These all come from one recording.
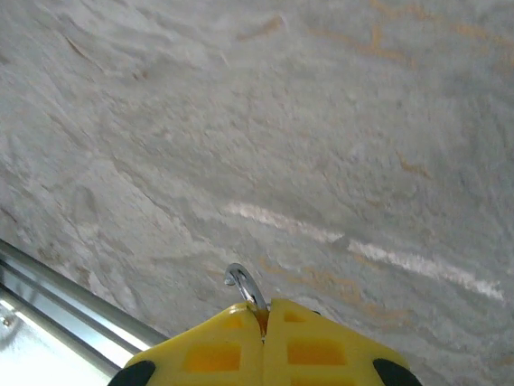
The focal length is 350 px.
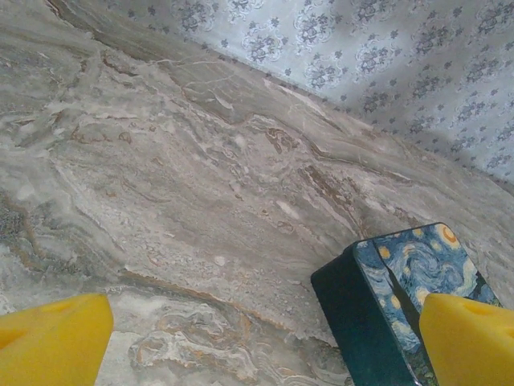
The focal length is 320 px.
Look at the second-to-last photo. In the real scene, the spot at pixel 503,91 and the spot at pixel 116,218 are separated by 22 centimeters, point to point.
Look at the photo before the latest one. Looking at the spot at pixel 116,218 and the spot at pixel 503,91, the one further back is the spot at pixel 116,218.
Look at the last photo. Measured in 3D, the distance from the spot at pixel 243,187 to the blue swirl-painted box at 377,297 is 19 centimeters.
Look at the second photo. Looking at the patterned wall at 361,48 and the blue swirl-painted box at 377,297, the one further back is the patterned wall.
